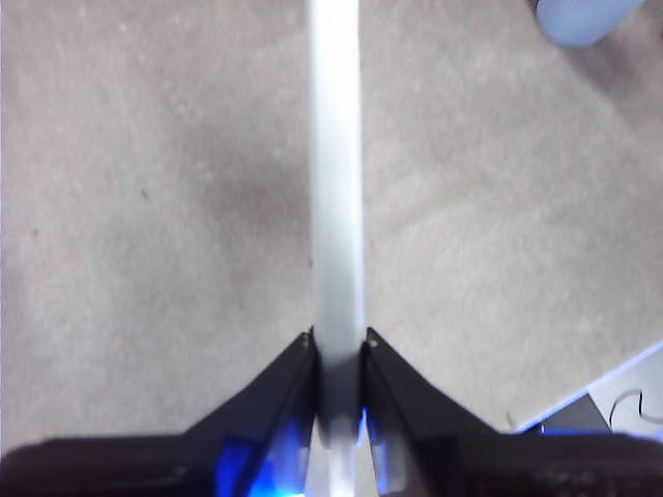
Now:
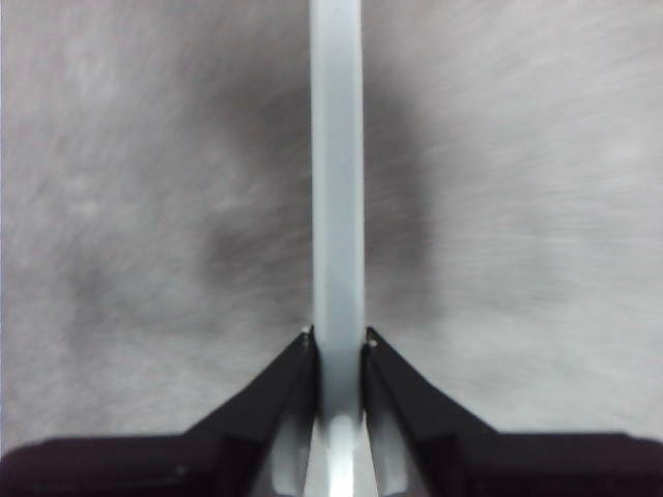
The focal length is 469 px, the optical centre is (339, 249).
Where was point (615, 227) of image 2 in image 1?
[487, 101]
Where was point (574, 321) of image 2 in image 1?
[480, 155]
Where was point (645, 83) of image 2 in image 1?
[479, 22]
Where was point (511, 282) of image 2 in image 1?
[439, 146]
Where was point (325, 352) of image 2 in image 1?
moved
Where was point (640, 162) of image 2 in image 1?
[490, 64]
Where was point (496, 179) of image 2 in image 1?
[413, 97]
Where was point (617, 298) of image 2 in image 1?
[501, 137]
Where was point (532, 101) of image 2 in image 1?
[419, 51]
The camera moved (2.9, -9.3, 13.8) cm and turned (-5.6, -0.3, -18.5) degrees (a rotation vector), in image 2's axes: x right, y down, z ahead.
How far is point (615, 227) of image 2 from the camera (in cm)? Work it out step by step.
Match in image 1: (487, 101)
Lens distortion: small
Without the rotation = (487, 101) rotated by (5.6, 0.3, 18.5) degrees = (542, 107)
Parallax in y = 107 - 227 = -120 px
Pixels from centre = 107 - 249 = -142 px
Depth = (focal length * move down - pixels from centre * move ahead) / parallax = (469 * (-9.3) - (-142) * 13.8) / (-120) = (-4361.7 - (-1959.6)) / (-120) = -2402.1 / (-120) = 20.0 cm
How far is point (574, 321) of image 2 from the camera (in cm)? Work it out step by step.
Match in image 1: (480, 155)
Lens distortion: small
Without the rotation = (480, 155) rotated by (5.6, 0.3, 18.5) degrees = (516, 159)
Parallax in y = 159 - 321 = -162 px
Pixels from centre = 159 - 249 = -90 px
Depth = (focal length * move down - pixels from centre * move ahead) / parallax = (469 * (-9.3) - (-90) * 13.8) / (-162) = (-4361.7 - (-1242)) / (-162) = -3119.7 / (-162) = 19.3 cm
